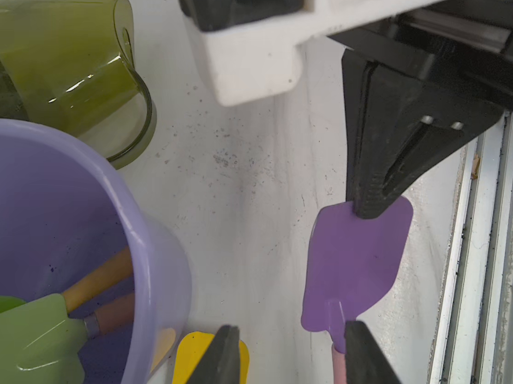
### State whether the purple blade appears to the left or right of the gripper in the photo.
Right

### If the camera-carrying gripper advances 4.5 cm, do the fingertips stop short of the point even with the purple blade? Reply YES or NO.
YES

